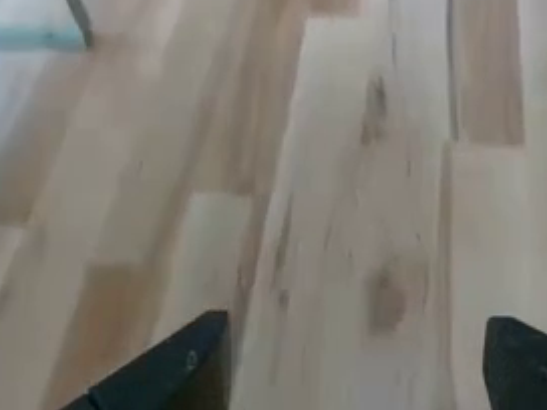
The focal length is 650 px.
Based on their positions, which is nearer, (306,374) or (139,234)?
(306,374)

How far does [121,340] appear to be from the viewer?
12.42 inches

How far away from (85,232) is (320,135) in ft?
0.462

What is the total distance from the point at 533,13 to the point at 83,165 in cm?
29.4

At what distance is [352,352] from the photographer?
297 mm

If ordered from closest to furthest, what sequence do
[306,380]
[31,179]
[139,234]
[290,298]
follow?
[306,380] → [290,298] → [139,234] → [31,179]

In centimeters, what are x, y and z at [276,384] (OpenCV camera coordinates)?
(0.1, 8.2, 29.3)

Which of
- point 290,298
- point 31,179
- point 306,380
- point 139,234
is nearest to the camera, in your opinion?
point 306,380

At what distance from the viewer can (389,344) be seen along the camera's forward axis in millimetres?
297

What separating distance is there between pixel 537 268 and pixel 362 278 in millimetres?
85

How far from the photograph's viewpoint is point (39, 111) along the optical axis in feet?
1.354

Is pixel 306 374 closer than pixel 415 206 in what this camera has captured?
Yes

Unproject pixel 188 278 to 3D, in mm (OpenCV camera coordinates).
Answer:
(-43, 38, 331)

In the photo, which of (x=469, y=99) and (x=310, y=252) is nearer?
(x=310, y=252)

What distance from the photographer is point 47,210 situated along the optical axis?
36.7 centimetres

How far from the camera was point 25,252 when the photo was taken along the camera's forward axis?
353 mm

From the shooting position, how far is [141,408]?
71 millimetres

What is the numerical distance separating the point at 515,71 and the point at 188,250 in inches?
8.61

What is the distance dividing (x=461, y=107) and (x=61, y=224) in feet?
0.768

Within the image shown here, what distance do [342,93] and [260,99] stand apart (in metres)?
0.049

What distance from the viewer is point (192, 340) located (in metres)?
0.092

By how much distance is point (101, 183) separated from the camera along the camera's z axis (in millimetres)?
373

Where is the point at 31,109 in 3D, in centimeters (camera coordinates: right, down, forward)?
(-15.1, -5.9, 41.5)
